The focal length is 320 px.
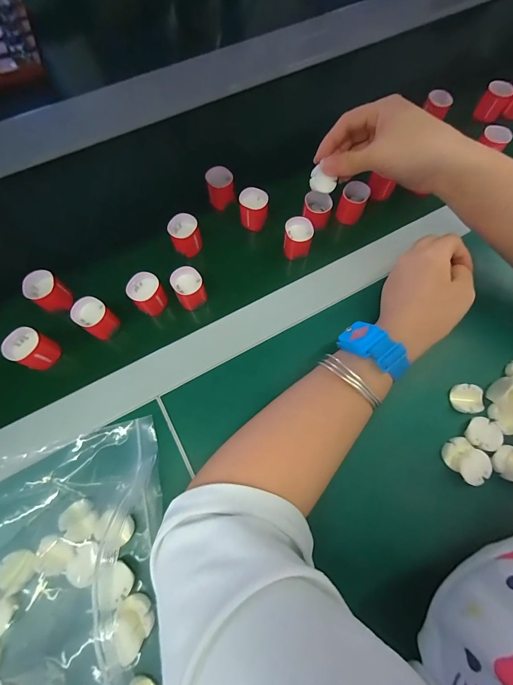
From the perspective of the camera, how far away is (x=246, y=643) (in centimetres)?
12.9

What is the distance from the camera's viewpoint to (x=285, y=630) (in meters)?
0.133

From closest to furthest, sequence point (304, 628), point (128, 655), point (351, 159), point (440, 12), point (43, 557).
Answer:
point (304, 628)
point (128, 655)
point (43, 557)
point (351, 159)
point (440, 12)

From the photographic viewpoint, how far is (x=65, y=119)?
411mm

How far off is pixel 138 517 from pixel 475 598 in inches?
8.89

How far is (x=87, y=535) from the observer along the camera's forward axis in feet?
0.826

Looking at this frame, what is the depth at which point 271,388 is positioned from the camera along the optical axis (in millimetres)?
284

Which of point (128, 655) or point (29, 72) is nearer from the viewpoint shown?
point (128, 655)

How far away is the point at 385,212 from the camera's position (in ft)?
1.177

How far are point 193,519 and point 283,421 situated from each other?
8.4cm

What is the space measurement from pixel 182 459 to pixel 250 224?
248mm

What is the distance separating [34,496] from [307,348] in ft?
0.827

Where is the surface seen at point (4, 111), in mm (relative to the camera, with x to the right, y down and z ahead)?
(-385, -356, 479)

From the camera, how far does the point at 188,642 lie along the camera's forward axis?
14.0cm

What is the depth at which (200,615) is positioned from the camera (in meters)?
0.146

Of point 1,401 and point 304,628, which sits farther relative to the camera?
point 1,401

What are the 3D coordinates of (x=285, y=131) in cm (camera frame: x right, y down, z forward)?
(5.2, -37.8, 54.8)

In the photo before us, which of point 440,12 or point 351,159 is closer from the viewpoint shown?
point 351,159

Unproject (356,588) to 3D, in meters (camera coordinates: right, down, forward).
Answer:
(0.070, 0.169, 0.228)

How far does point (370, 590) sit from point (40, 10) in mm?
1083

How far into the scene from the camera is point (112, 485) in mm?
267

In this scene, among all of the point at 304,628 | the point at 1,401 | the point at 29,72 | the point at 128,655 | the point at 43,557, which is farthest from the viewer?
the point at 29,72

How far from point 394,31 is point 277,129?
0.224 meters
